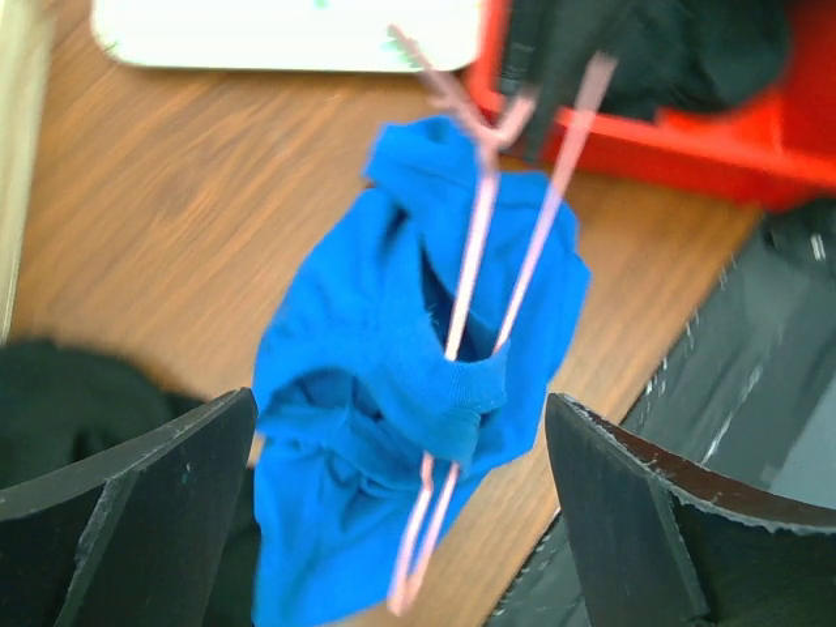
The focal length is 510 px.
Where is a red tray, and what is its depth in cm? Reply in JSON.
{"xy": [767, 153], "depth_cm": 34.2}
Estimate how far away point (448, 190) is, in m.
0.341
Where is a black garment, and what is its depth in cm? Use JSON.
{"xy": [73, 404], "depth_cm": 31.8}
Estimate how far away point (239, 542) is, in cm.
32.6
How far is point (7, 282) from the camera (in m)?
0.355
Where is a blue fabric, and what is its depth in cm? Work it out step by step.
Location: (358, 391)
Edges: (270, 323), (504, 461)
Apparent size = sqrt((504 - 270)^2 + (461 - 323)^2) = 272 px
Physical size: about 18.3 cm
Depth = focal length * physical size / apparent size = 510 * 18.3 / 272 = 34.3 cm
